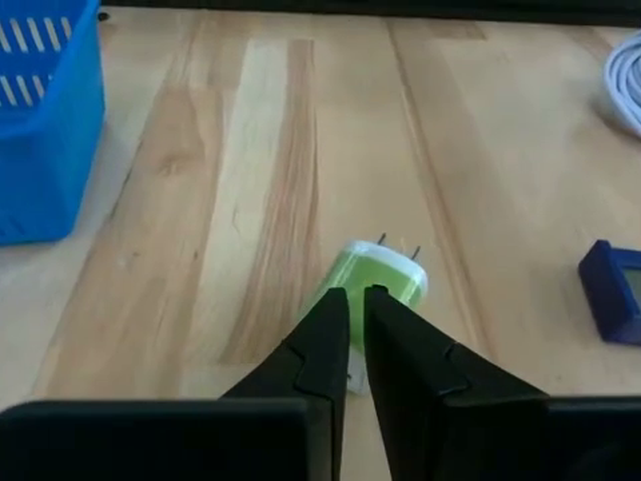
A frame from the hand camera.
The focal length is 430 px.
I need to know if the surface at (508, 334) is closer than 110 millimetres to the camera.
nope
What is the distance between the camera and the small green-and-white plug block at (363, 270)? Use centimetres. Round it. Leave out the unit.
13
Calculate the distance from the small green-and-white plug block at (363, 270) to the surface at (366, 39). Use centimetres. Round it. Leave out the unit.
23
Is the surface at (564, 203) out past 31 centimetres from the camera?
nope
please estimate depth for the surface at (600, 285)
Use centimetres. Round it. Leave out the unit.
15
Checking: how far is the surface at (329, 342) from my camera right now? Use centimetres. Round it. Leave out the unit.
8
